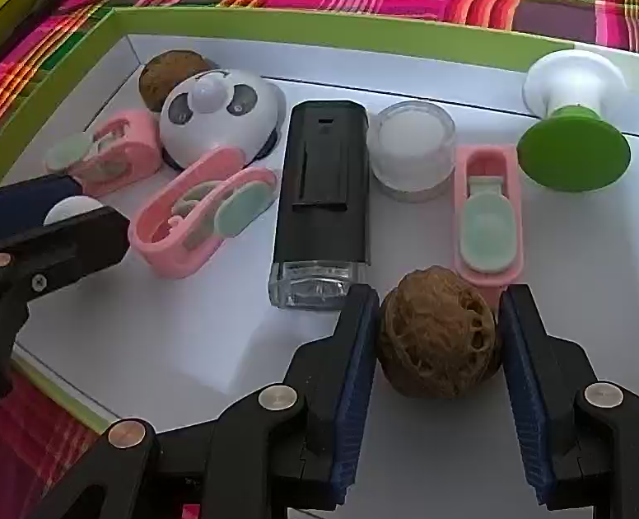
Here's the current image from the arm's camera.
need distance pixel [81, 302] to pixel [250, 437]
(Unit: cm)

Approximately 11.8 centimeters.

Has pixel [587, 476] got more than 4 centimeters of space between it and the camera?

Yes.

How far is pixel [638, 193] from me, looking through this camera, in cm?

The camera is 13.4 centimeters from pixel [638, 193].

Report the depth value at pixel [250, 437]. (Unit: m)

0.077 meters.

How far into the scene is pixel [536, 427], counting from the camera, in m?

I'd estimate 0.074 meters.

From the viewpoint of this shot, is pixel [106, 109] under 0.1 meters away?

No.

